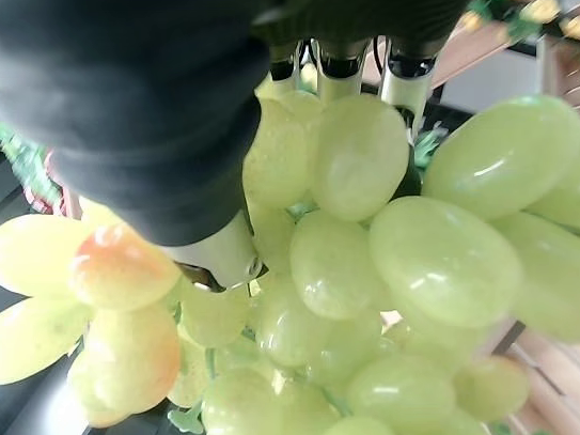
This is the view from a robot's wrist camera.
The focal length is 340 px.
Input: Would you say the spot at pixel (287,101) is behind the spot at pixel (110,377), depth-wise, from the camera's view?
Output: Yes
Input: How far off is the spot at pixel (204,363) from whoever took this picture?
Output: The depth is 119 mm.
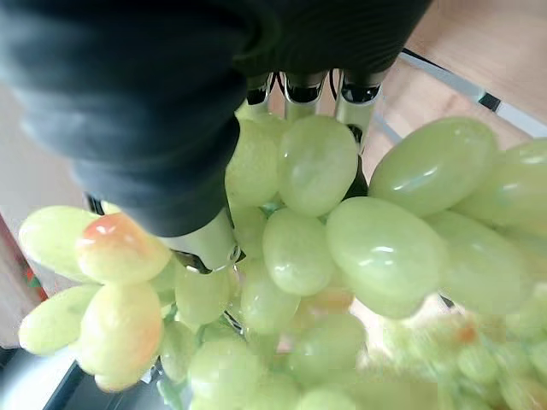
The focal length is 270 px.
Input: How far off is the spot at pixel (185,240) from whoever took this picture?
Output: The depth is 75 mm.
